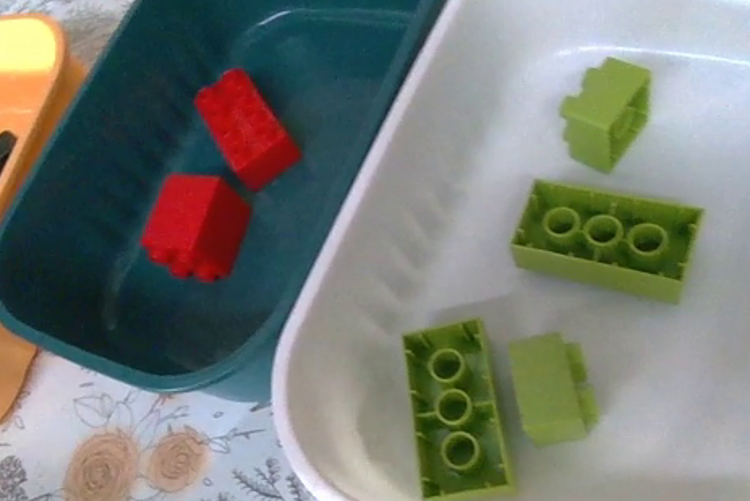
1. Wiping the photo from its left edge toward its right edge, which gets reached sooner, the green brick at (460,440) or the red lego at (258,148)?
the red lego
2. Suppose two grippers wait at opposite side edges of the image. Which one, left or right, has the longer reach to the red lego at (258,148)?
right
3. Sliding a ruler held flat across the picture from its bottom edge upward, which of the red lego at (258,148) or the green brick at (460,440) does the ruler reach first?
the green brick
